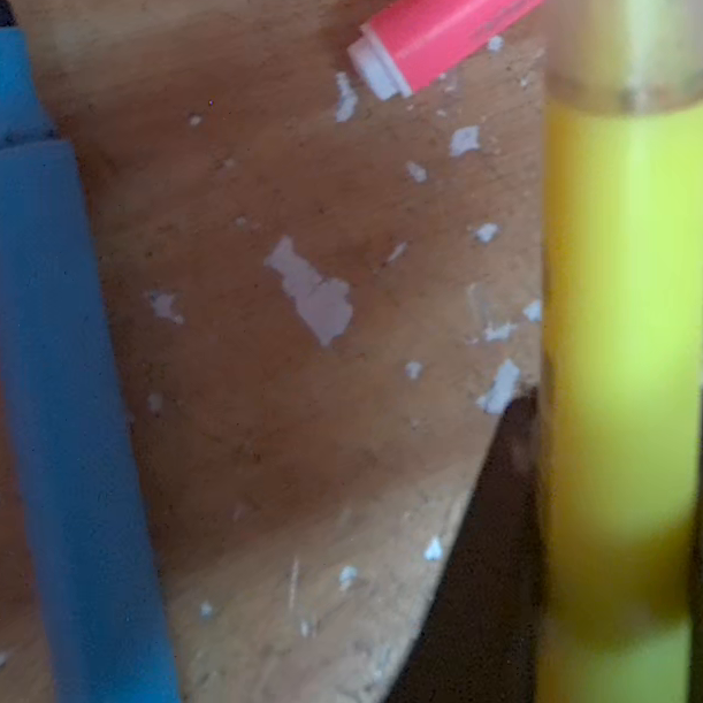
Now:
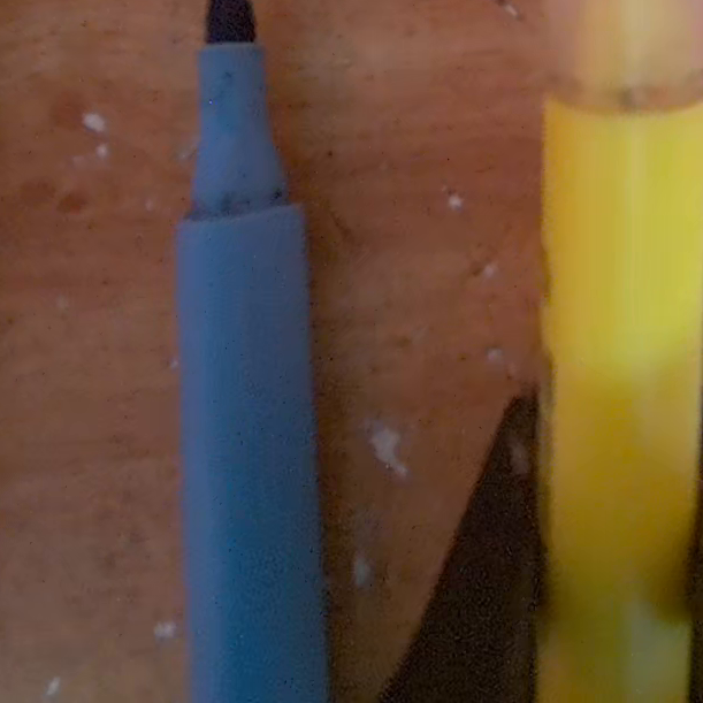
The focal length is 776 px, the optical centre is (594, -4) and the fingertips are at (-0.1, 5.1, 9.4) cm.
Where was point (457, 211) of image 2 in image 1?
[198, 126]
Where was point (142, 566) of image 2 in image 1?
out of view
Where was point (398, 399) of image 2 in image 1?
[170, 270]
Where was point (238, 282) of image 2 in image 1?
[26, 201]
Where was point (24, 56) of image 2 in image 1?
out of view
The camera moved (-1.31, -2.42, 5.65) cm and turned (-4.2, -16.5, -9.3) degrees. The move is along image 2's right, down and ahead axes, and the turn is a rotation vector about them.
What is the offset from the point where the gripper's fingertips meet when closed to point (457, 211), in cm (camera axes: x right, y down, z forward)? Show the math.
In image 1: (198, 126)
Lens distortion: small
Without the rotation = (198, 126) rotated by (4.2, 16.5, 9.3) degrees = (441, 17)
Disparity in y = 17 - 211 = -194 px
Pixels from centre = 17 - (-4) = 21 px
Depth = (focal length · move down - pixels from centre · move ahead) / disparity = (776 · (-2.42) - 21 · 5.65) / (-194) = (-1877.92 - 118.65) / (-194) = -1996.57 / (-194) = 10.3 cm
Right of the camera ≈ -1.8 cm
Down from the camera ≈ 2.7 cm
Offset = (right, down, depth) - fingertips = (-1.8, 2.7, 10.3) - (-0.1, 5.1, 9.4) = (-1.7, -2.4, 0.9) cm
Between the fingers? no
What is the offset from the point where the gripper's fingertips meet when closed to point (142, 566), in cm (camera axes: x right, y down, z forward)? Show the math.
In image 1: out of view, so can't triangulate
Estimated depth ≈ 10.1 cm
Right of the camera ≈ -5.9 cm
Down from the camera ≈ 7.0 cm
Offset = (right, down, depth) - fingertips = (-5.9, 7.0, 10.1) - (-0.1, 5.1, 9.4) = (-5.8, 1.9, 0.7) cm
Between the fingers? no
